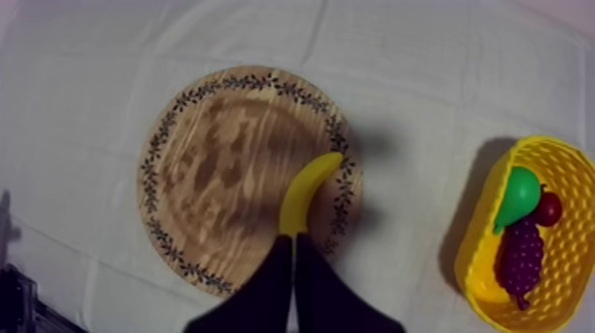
I want to know how far the green pear at (518, 197) is from the camera. In m, please. Answer: 0.353 metres
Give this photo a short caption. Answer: Toy fruit on a pale cloth
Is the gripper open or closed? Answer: The gripper looks closed or nearly closed, with its two fingers close together.
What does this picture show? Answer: A dark gripper is over a toy banana on a round wooden board, with a yellow basket of toy fruit to the right on a pale cloth.
Depth estimate for the basket at (474, 240), please. In m, please. Answer: 0.329 metres
Tell me the distance from the viewpoint to the board at (213, 168). In m, please. Answer: 0.443 metres
